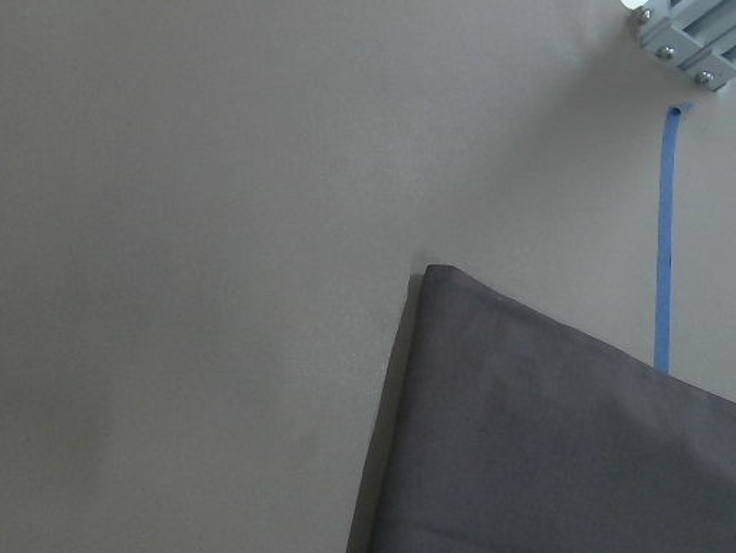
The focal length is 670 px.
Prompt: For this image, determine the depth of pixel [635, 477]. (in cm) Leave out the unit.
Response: 31.0

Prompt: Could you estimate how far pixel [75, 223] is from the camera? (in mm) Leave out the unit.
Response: 236

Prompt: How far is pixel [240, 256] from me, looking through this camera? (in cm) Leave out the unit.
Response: 25.9

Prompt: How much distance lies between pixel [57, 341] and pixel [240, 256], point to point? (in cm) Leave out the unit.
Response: 7.2

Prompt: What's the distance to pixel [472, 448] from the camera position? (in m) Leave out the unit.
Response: 0.276

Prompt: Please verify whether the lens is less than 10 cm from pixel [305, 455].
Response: No

